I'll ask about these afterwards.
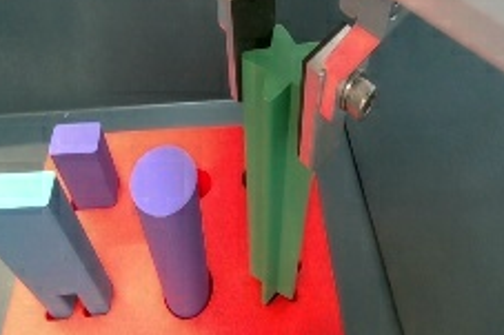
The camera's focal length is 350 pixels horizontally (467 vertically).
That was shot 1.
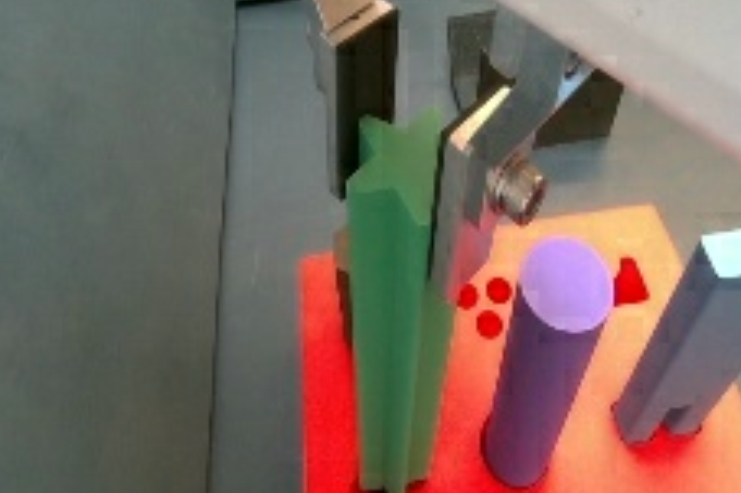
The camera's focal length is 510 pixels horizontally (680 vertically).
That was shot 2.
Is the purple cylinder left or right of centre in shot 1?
left

